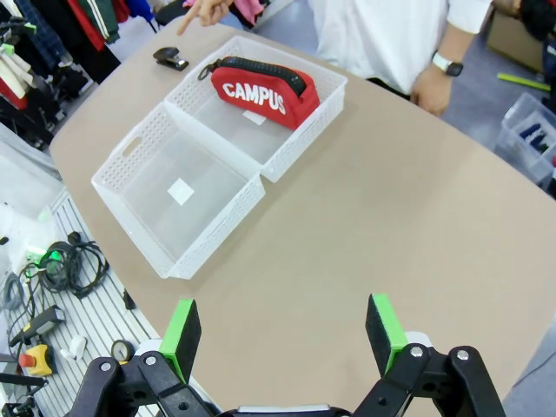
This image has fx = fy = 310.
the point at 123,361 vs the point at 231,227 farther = point at 123,361
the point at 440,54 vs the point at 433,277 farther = point at 440,54
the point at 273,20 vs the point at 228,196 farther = point at 273,20
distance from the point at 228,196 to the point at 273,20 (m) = 2.207
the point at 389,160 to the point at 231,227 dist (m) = 0.279
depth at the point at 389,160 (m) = 0.492
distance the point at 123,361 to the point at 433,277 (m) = 0.629
